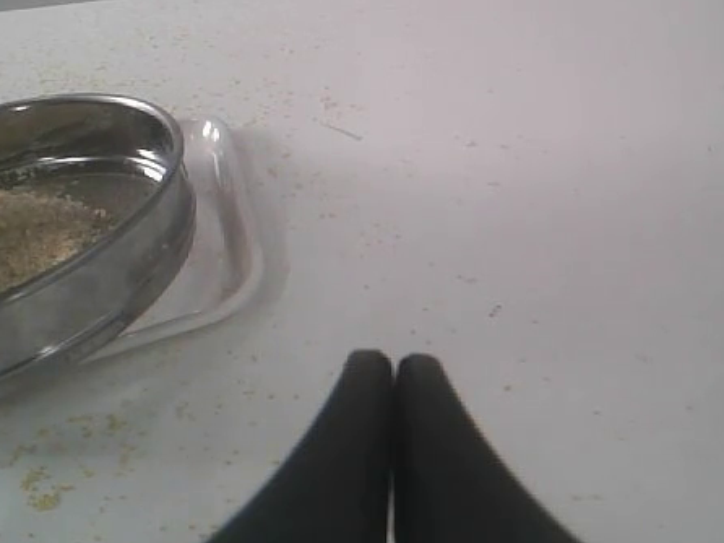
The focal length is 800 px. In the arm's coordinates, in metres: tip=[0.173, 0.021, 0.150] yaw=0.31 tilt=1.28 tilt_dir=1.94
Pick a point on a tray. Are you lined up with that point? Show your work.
Tray: pixel (226, 251)
Going straight down, the gripper lands: below the image
Error right in the image ≈ -0.113 m
Error up in the image ≈ 0.234 m
Image right, in the arm's axes = (cos(yaw), sin(yaw)) = (cos(0.31), sin(0.31)) = (0.952, 0.305)
Image up, in the arm's axes = (-sin(yaw), cos(yaw)) = (-0.305, 0.952)
Move = error right × image right + error up × image up = -0.113 × (0.952, 0.305) + 0.234 × (-0.305, 0.952) = (-0.179, 0.188) m
Target = tip + move = (0.173, 0.021) + (-0.179, 0.188) = (-0.006, 0.209) m
Distance to move = √((-0.179)² + 0.188²) = 0.260 m
Lined up (within 0.02 m)? 0.260 ≥ 0.02, so no
